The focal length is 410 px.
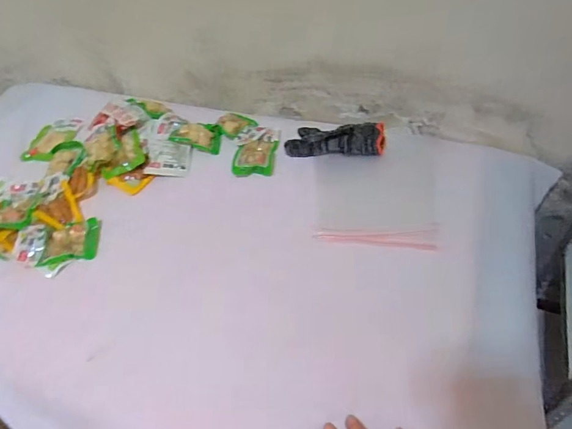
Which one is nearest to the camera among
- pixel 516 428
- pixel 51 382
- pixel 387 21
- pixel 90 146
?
pixel 516 428

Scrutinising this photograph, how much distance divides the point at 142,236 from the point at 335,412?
388 millimetres

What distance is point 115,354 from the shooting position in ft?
1.780

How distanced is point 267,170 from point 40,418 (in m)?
0.472

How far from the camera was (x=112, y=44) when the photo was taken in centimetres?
92.1

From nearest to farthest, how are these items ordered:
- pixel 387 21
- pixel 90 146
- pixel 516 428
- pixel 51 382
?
pixel 516 428
pixel 51 382
pixel 387 21
pixel 90 146

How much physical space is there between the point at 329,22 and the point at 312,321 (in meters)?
0.481

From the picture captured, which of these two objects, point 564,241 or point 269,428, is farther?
point 564,241

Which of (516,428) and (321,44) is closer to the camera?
(516,428)

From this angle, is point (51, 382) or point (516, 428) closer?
point (516, 428)

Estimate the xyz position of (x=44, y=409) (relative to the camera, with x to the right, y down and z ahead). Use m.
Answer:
(-0.309, 0.250, 0.524)

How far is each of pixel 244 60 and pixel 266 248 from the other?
386mm

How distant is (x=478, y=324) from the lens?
0.510m

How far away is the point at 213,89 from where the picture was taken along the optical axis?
84.7 cm

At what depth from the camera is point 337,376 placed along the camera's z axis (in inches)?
18.76

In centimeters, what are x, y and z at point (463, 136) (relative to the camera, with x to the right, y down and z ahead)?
(31.4, -13.8, 72.3)

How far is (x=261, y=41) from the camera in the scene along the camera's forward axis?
741mm

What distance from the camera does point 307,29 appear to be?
0.690 metres

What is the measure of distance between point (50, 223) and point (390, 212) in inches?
21.46

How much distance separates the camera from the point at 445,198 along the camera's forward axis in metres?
0.649

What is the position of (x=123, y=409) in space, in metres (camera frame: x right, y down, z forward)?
(-0.205, 0.245, 0.513)

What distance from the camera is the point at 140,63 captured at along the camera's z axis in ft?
3.065

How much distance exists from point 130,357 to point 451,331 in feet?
1.354
